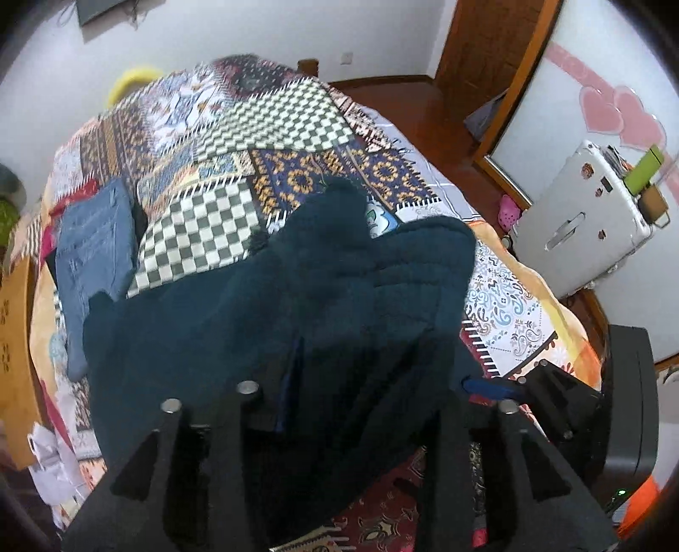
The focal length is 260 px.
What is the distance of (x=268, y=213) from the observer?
0.299 m

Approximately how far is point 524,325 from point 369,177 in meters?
0.313

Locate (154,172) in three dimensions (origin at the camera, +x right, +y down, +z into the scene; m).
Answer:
(-0.362, -0.200, 0.384)

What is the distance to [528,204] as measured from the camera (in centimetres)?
102.2

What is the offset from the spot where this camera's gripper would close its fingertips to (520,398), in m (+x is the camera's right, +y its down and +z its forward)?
(0.132, 0.055, 0.011)

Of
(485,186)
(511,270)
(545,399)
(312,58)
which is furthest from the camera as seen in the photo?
(485,186)

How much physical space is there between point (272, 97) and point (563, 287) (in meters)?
1.060

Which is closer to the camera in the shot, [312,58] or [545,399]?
[545,399]

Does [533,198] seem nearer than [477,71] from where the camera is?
Yes

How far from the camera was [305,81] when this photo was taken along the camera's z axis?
16.64 inches

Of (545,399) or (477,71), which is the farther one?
(477,71)

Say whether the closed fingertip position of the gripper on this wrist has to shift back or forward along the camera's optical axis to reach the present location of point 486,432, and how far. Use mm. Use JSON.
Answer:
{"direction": "back", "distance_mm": 67}

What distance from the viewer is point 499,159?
1078 mm

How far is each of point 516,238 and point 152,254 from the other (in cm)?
117.8

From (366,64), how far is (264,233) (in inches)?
71.72

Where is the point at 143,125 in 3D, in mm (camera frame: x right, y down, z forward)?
(-450, -341, 390)

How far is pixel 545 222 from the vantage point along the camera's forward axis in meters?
0.731

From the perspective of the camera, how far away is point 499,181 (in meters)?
1.129

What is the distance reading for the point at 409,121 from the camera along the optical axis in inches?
53.65

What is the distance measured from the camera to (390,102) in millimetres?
1453

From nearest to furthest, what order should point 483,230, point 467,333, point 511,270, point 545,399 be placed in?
1. point 545,399
2. point 467,333
3. point 511,270
4. point 483,230

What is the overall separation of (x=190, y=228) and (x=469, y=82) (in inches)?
84.38

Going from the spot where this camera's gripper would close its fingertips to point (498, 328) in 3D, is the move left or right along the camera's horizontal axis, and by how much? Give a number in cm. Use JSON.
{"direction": "right", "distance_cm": 19.0}

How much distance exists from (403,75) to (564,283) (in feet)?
6.284

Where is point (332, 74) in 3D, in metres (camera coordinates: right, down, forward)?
(-0.058, -1.328, 1.364)

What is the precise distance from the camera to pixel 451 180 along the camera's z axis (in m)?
1.149

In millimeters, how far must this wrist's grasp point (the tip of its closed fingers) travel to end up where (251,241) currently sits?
201
